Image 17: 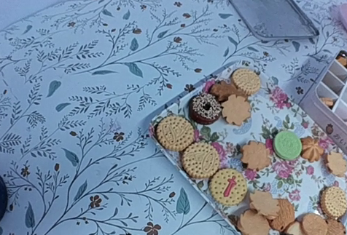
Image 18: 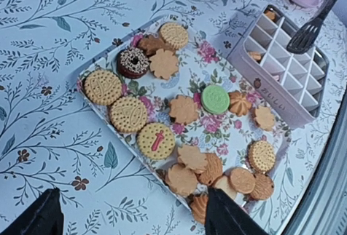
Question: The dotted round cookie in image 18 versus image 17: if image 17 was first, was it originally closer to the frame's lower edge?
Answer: Yes.

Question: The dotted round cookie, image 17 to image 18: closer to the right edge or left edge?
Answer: Left edge.

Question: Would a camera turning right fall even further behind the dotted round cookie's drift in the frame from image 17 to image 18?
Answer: Yes.

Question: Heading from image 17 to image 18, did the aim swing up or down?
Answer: Down.

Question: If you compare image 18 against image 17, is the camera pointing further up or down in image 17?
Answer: Up.

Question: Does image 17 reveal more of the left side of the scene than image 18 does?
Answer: Yes.

